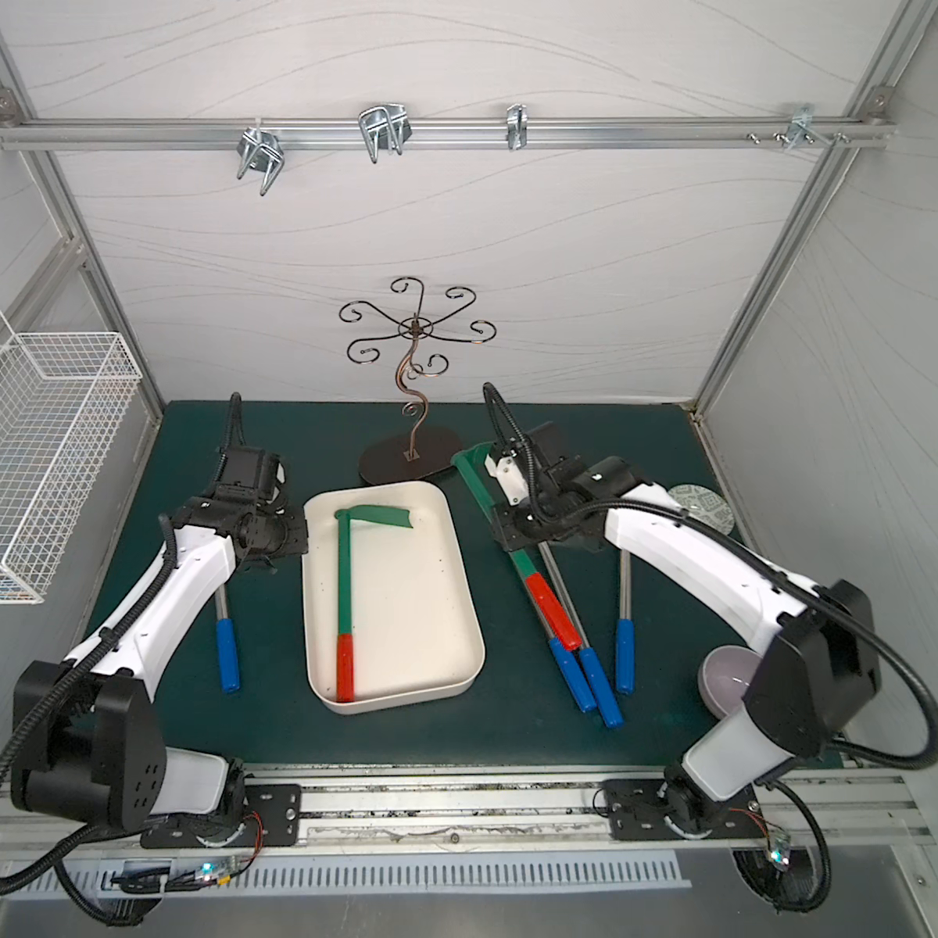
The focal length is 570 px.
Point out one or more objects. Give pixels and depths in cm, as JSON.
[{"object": "white wire basket", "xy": [34, 420], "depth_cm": 77.7}, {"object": "metal jewelry tree stand", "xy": [413, 326], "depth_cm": 90.9}]
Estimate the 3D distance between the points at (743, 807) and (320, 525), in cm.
74.0
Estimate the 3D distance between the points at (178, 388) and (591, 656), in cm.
95.9
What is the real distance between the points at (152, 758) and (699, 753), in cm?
56.6
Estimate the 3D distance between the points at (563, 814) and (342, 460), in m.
0.69
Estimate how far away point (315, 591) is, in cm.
96.2
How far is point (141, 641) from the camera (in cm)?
46.3
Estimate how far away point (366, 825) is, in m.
0.75
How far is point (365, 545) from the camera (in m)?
1.01
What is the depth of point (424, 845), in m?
0.73
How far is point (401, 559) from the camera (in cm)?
100.6
